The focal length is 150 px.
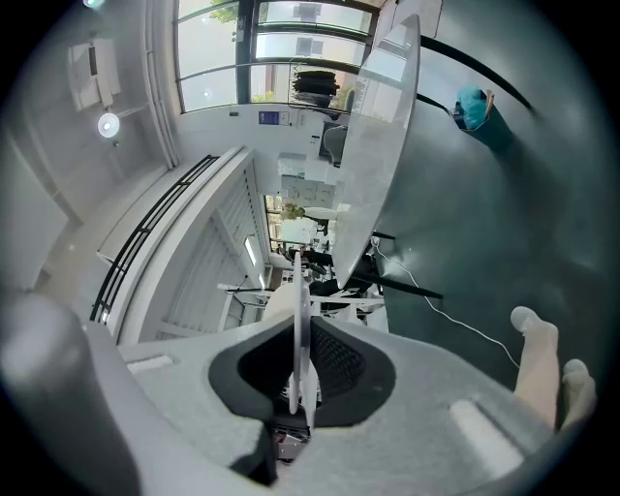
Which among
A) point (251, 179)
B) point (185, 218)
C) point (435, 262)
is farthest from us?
point (251, 179)

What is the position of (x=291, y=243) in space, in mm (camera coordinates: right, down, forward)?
(-683, -131, 6390)

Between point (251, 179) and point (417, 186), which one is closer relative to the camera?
point (417, 186)

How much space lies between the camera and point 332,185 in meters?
3.408

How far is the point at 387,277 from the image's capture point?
4.592 ft

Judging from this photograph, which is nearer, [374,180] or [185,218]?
[374,180]

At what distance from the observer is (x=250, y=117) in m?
2.520

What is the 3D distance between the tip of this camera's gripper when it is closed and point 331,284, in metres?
1.488

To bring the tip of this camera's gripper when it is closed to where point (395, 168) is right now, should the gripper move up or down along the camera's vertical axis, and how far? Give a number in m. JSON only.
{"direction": "up", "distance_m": 0.260}

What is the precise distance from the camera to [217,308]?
9.466ft

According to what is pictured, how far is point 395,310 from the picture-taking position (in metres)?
1.158

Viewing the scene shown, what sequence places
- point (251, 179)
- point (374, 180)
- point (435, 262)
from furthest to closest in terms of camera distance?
point (251, 179) > point (435, 262) > point (374, 180)

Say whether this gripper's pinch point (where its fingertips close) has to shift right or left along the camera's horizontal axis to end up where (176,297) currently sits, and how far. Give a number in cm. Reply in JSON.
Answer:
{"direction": "left", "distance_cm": 192.7}

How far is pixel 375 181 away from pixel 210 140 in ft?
14.444

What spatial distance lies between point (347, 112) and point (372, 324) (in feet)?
12.778

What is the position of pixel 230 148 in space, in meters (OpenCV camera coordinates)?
(-1.959, -2.514, 3.081)

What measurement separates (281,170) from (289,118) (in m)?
1.183

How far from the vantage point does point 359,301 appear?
138.5cm

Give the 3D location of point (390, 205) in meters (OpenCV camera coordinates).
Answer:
(0.923, -0.447, 1.437)

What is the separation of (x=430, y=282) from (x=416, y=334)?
0.417 m

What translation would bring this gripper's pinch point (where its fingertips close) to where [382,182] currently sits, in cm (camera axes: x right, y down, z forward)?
(23.6, -24.7, 28.6)

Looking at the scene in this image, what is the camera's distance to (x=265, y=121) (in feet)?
8.542

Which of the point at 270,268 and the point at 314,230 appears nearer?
the point at 314,230

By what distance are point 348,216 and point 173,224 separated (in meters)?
2.160

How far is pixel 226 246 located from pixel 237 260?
2.069 feet

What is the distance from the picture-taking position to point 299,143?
3.003 meters

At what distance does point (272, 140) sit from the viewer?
116.77 inches
